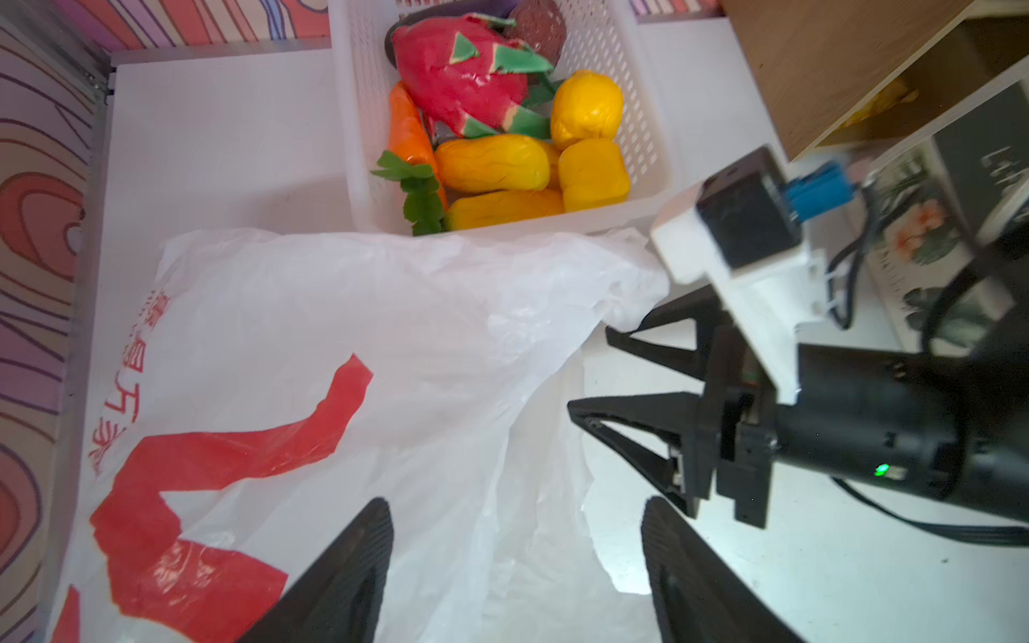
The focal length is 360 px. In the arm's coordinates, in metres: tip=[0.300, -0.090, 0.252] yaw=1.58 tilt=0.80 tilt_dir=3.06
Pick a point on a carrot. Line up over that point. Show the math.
Carrot: at (410, 127)
Spot straight below the gripper: (488, 469)
Offset right in the image ≈ -0.078 m
Offset up in the image ≈ 0.276 m
Image right, in the arm's axes = (cos(yaw), sin(yaw)) = (cos(1.58), sin(1.58)) = (-0.009, 1.000)
Image up, in the arm's axes = (-sin(yaw), cos(yaw)) = (-1.000, -0.009)
Move = offset right × image right + offset up × image up = -0.078 × (-0.009, 1.000) + 0.276 × (-1.000, -0.009) = (-0.275, -0.080) m
New position = tip + move = (0.300, -0.090) + (-0.275, -0.080) = (0.025, -0.170) m
Length of the move = √((-0.275)² + (-0.080)²) = 0.286 m
Already lined up (within 0.02 m)? 0.286 ≥ 0.02, so no
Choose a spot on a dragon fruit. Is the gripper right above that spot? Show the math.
Dragon fruit: at (456, 82)
Spot straight below the gripper: (488, 469)
Offset right in the image ≈ -0.038 m
Offset up in the image ≈ 0.308 m
Image right, in the arm's axes = (cos(yaw), sin(yaw)) = (cos(1.58), sin(1.58)) = (-0.009, 1.000)
Image up, in the arm's axes = (-sin(yaw), cos(yaw)) = (-1.000, -0.009)
Move = offset right × image right + offset up × image up = -0.038 × (-0.009, 1.000) + 0.308 × (-1.000, -0.009) = (-0.308, -0.041) m
New position = tip + move = (0.300, -0.090) + (-0.308, -0.041) = (-0.008, -0.131) m
Length of the move = √((-0.308)² + (-0.041)²) = 0.311 m
Lined up (within 0.02 m)? 0.311 ≥ 0.02, so no
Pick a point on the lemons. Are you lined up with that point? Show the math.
Lemons: at (584, 106)
Spot straight below the gripper: (488, 469)
Offset right in the image ≈ 0.076 m
Offset up in the image ≈ 0.282 m
Image right, in the arm's axes = (cos(yaw), sin(yaw)) = (cos(1.58), sin(1.58)) = (-0.009, 1.000)
Image up, in the arm's axes = (-sin(yaw), cos(yaw)) = (-1.000, -0.009)
Move = offset right × image right + offset up × image up = 0.076 × (-0.009, 1.000) + 0.282 × (-1.000, -0.009) = (-0.283, 0.073) m
New position = tip + move = (0.300, -0.090) + (-0.283, 0.073) = (0.017, -0.017) m
Length of the move = √((-0.283)² + 0.073²) = 0.292 m
Lined up (within 0.02 m)? 0.292 ≥ 0.02, so no
